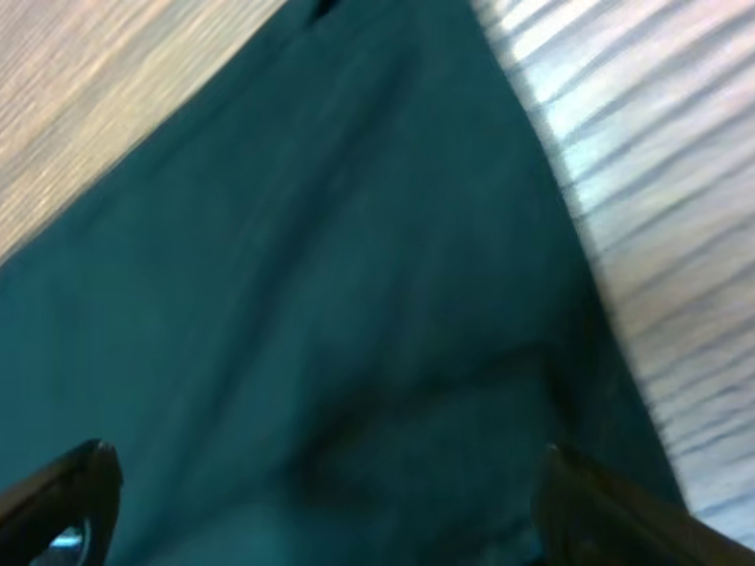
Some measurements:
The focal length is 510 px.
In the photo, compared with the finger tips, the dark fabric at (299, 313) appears higher.
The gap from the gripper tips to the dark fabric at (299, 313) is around 7.4 centimeters.
